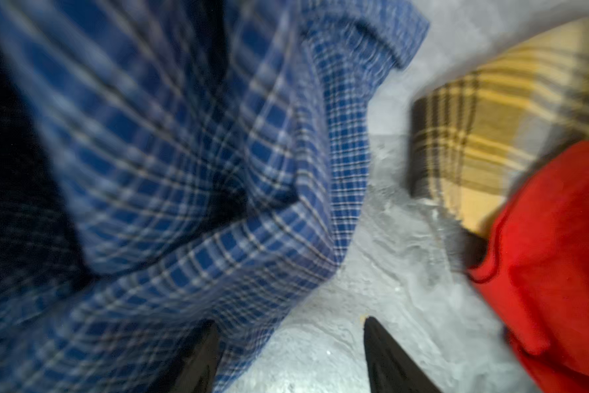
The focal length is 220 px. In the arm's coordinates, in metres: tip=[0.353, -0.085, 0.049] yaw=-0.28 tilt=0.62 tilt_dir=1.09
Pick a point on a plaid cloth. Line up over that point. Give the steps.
Plaid cloth: pixel (504, 117)
Spot straight below the gripper: (279, 305)
Gap right in the image ≈ 0.144 m
Gap up in the image ≈ 0.108 m
Image right, in the arm's axes = (cos(yaw), sin(yaw)) = (cos(-0.28), sin(-0.28)) = (0.961, -0.276)
Image up, in the arm's axes = (-sin(yaw), cos(yaw)) = (0.276, 0.961)
Move = gap right × image right + gap up × image up = 0.144 × (0.961, -0.276) + 0.108 × (0.276, 0.961) = (0.168, 0.064) m
Target = tip + move = (0.353, -0.085) + (0.168, 0.064) = (0.521, -0.021) m
Length of the move = √(0.168² + 0.064²) = 0.180 m
Lined up before the move (within 0.02 m)? 0.180 ≥ 0.02, so no
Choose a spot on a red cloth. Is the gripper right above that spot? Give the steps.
Red cloth: pixel (544, 275)
Spot straight below the gripper: (279, 305)
Gap right in the image ≈ 0.151 m
Gap up in the image ≈ 0.016 m
Image right, in the arm's axes = (cos(yaw), sin(yaw)) = (cos(-0.28), sin(-0.28)) = (0.961, -0.276)
Image up, in the arm's axes = (-sin(yaw), cos(yaw)) = (0.276, 0.961)
Move = gap right × image right + gap up × image up = 0.151 × (0.961, -0.276) + 0.016 × (0.276, 0.961) = (0.150, -0.026) m
Target = tip + move = (0.353, -0.085) + (0.150, -0.026) = (0.503, -0.111) m
Length of the move = √(0.150² + (-0.026)²) = 0.152 m
Lined up (within 0.02 m)? 0.152 ≥ 0.02, so no
